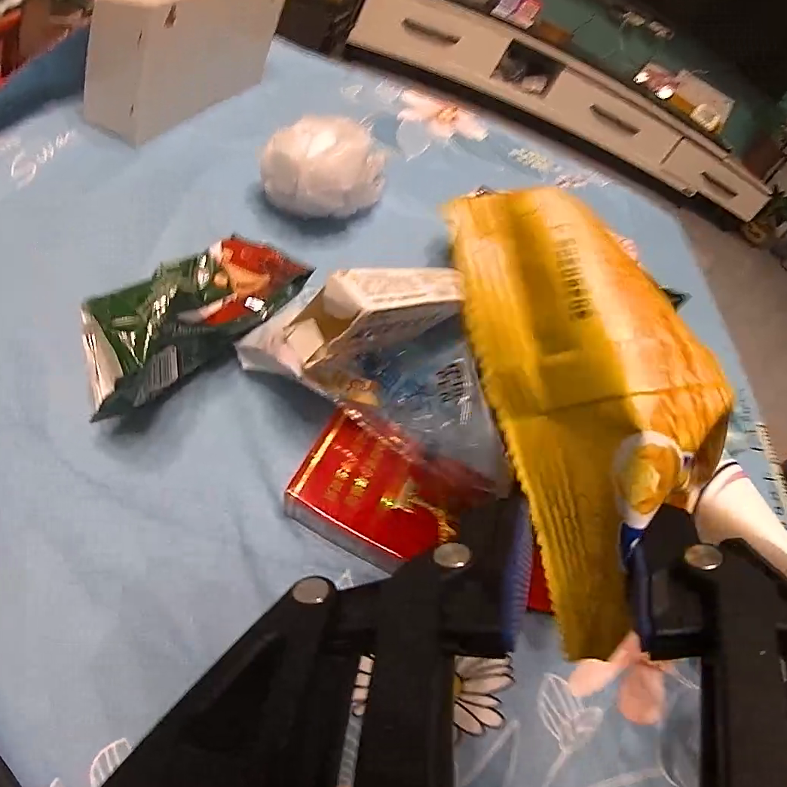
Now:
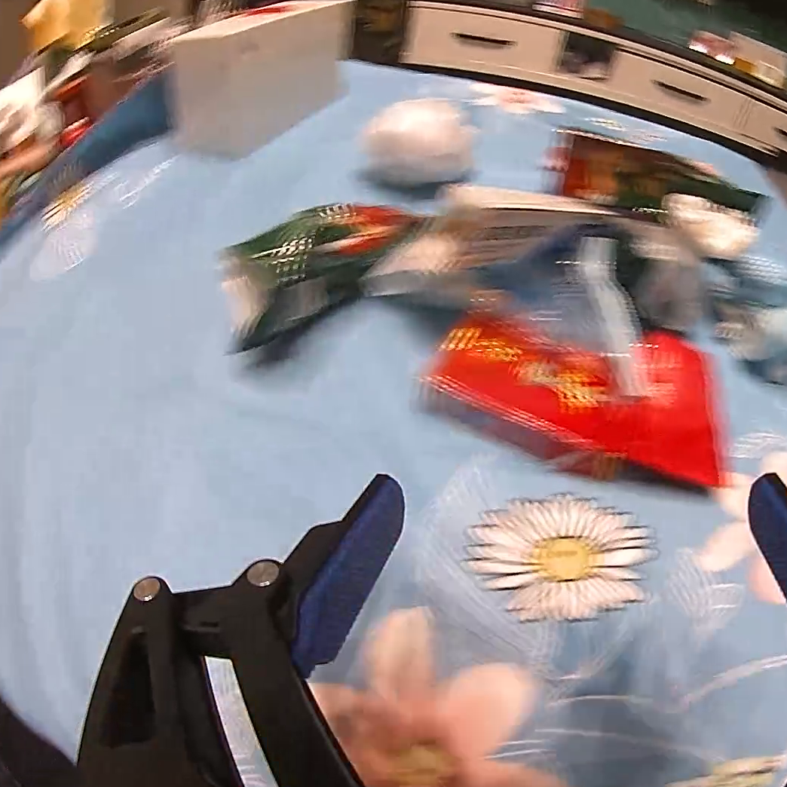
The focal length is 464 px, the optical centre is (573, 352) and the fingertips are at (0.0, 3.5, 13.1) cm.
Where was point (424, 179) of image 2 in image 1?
[319, 214]
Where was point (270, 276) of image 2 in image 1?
[116, 359]
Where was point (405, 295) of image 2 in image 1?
[275, 374]
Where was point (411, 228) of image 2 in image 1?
[291, 289]
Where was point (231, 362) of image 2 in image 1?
[86, 426]
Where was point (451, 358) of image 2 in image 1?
[313, 467]
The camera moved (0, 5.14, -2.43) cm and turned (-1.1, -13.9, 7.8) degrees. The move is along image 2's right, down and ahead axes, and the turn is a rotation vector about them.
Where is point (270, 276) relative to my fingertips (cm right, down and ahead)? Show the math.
In image 1: (116, 359)
Lens distortion: too large to triangulate
Estimated depth ≈ 17.3 cm
Right of the camera ≈ -13.6 cm
Down from the camera ≈ -3.4 cm
Offset = (right, down, depth) - fingertips = (-13.6, -3.4, 17.3) - (0.0, 3.5, 13.1) = (-13.6, -6.9, 4.2) cm
Between the fingers? no
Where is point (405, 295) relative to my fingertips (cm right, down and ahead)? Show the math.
In image 1: (275, 374)
Lens distortion: too large to triangulate
Estimated depth ≈ 23.4 cm
Right of the camera ≈ -9.0 cm
Down from the camera ≈ -3.0 cm
Offset = (right, down, depth) - fingertips = (-9.0, -3.0, 23.4) - (0.0, 3.5, 13.1) = (-9.0, -6.5, 10.3) cm
Between the fingers? no
